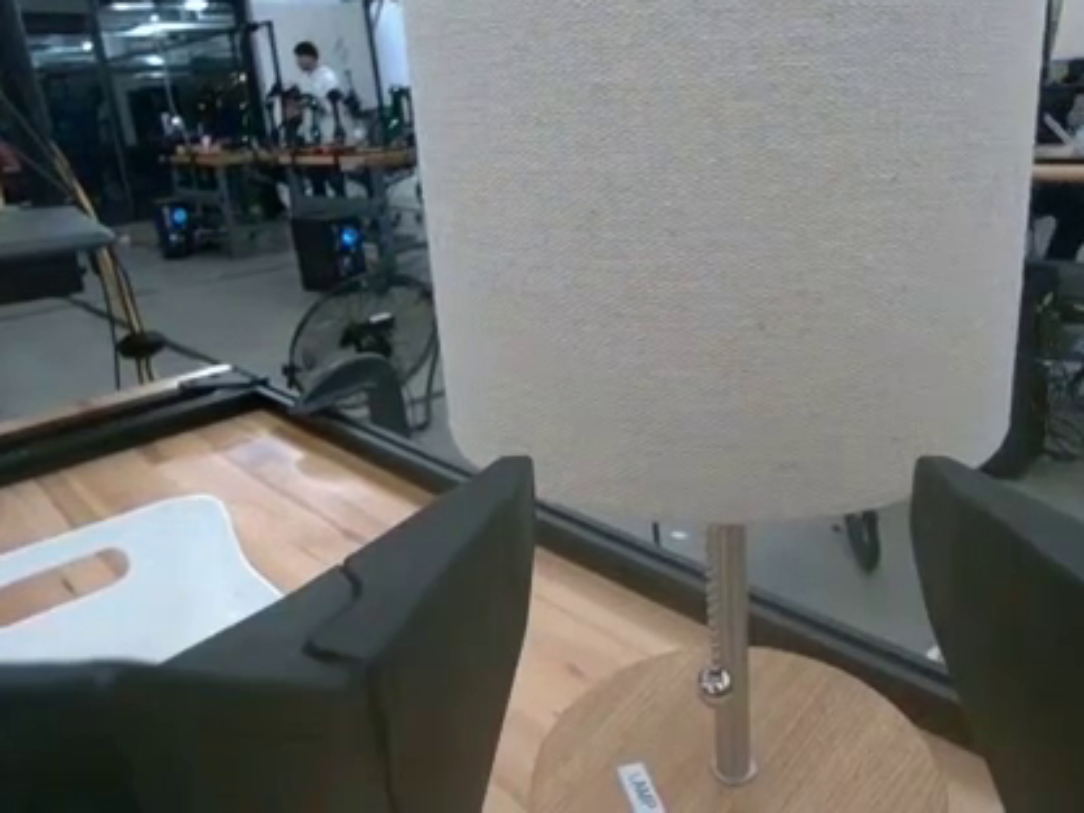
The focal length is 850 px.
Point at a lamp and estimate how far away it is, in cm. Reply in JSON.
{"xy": [728, 113], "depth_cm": 17.4}
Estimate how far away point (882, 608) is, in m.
1.686
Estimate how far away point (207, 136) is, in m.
4.710
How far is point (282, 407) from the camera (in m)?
0.694
